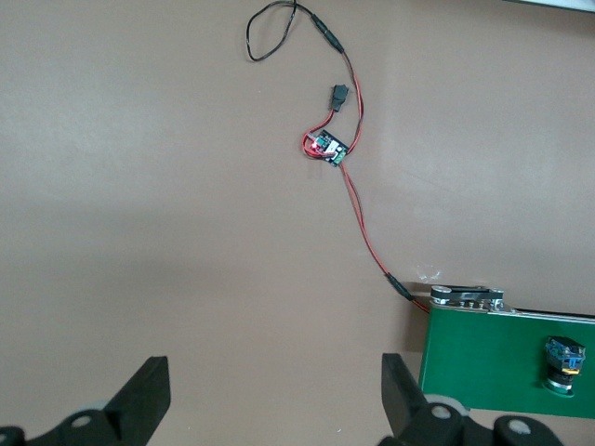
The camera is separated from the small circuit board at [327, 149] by 536mm.
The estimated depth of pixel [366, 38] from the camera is 529mm.
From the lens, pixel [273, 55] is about 527mm away.
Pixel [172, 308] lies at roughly 569mm from the camera.
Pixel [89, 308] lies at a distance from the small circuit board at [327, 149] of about 447mm.
